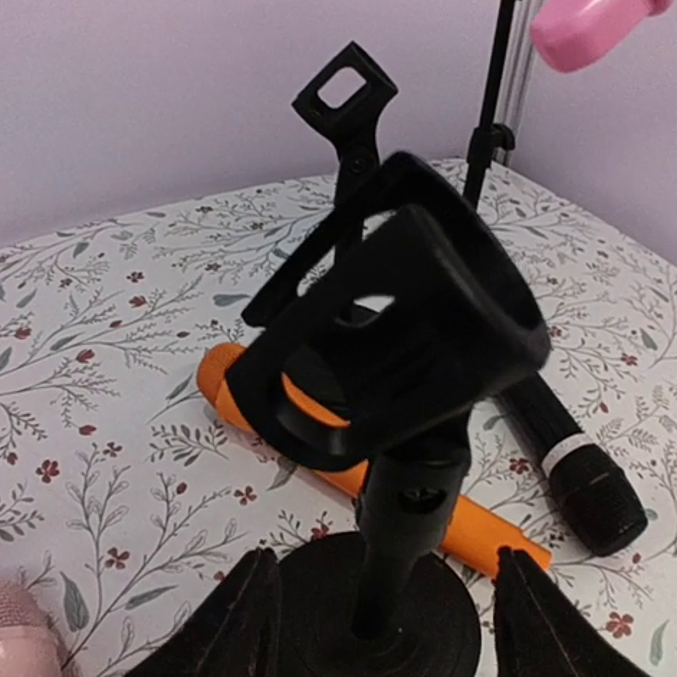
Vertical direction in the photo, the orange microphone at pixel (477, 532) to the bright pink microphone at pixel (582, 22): up.
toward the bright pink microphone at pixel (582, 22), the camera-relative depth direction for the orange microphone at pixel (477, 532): closer
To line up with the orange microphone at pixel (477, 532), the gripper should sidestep right.
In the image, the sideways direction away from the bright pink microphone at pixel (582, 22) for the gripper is left.
